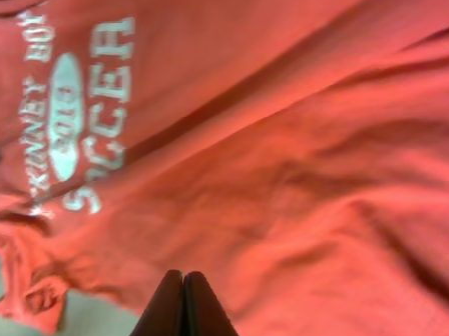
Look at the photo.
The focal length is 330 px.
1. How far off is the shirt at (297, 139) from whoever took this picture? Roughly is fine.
25 cm
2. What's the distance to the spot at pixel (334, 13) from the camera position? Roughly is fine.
23 cm
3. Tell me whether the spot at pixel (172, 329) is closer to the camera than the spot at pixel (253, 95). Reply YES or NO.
YES
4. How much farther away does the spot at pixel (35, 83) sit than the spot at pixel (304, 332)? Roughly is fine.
12 cm
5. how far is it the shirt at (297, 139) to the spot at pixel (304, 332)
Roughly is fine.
15 cm
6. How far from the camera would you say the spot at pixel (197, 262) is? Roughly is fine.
31 cm
